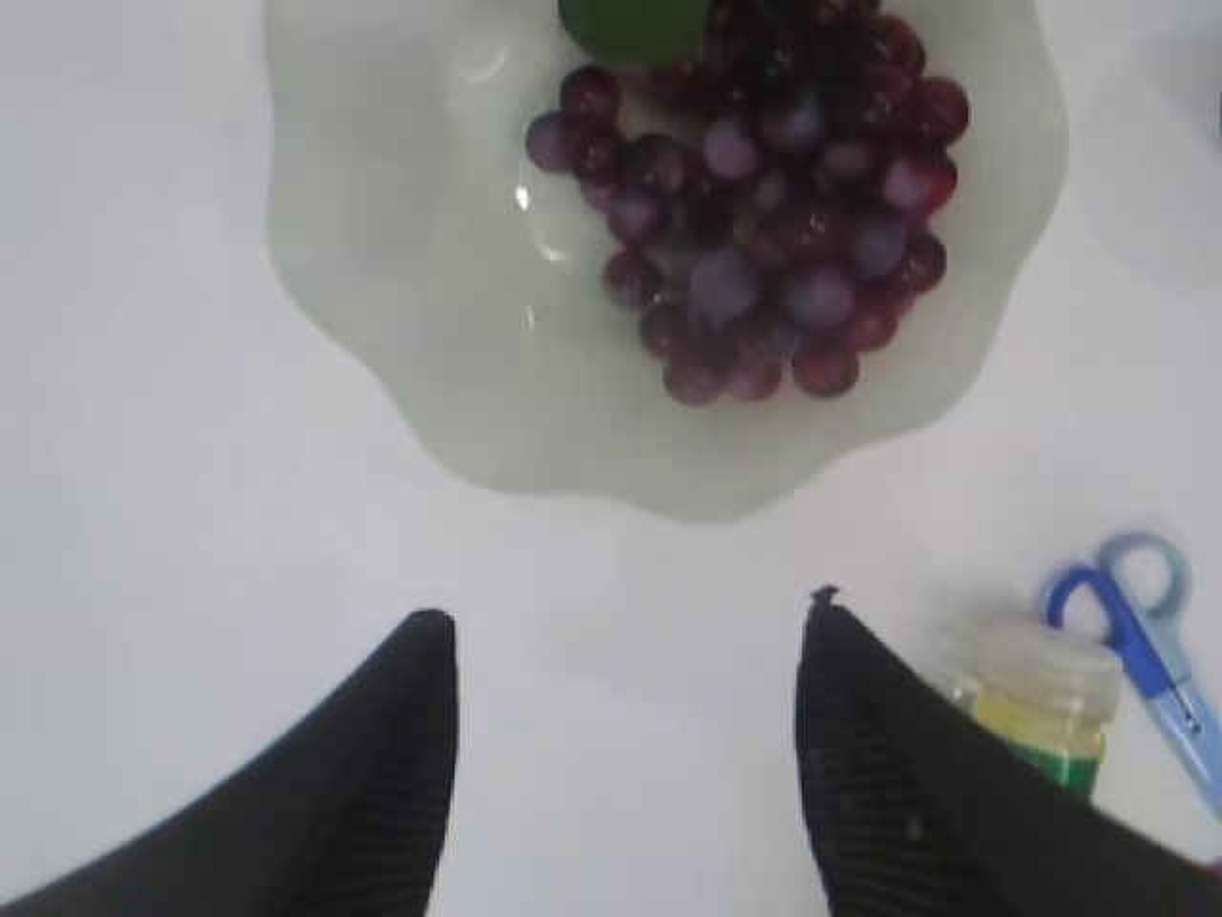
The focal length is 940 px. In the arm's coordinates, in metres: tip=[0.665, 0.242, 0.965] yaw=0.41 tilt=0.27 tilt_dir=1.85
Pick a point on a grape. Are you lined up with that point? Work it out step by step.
Grape: pixel (587, 90)
Where the gripper would land: (601, 468)
Offset right in the picture ≈ -0.006 m
Offset up in the picture ≈ 0.115 m
Picture right, in the arm's axes = (cos(yaw), sin(yaw)) = (cos(0.41), sin(0.41)) = (0.917, 0.399)
Picture up, in the arm's axes = (-sin(yaw), cos(yaw)) = (-0.399, 0.917)
Move = offset right · picture right + offset up · picture up = -0.006 · (0.917, 0.399) + 0.115 · (-0.399, 0.917) = (-0.051, 0.103) m
Goal = tip + move = (0.665, 0.242) + (-0.051, 0.103) = (0.614, 0.345) m
Length of the move = √((-0.051)² + 0.103²) = 0.115 m
Lined up (within 0.02 m)? 0.115 ≥ 0.02, so no
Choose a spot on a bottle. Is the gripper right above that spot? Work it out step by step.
Bottle: pixel (1051, 682)
Where the gripper would land: (601, 468)
Offset right in the picture ≈ 0.139 m
Offset up in the picture ≈ -0.062 m
Picture right, in the arm's axes = (cos(yaw), sin(yaw)) = (cos(0.41), sin(0.41)) = (0.917, 0.399)
Picture up, in the arm's axes = (-sin(yaw), cos(yaw)) = (-0.399, 0.917)
Move = offset right · picture right + offset up · picture up = 0.139 · (0.917, 0.399) + (-0.062) · (-0.399, 0.917) = (0.152, -0.001) m
Goal = tip + move = (0.665, 0.242) + (0.152, -0.001) = (0.817, 0.241) m
Length of the move = √(0.152² + (-0.001)²) = 0.152 m
Lined up (within 0.02 m)? 0.152 ≥ 0.02, so no
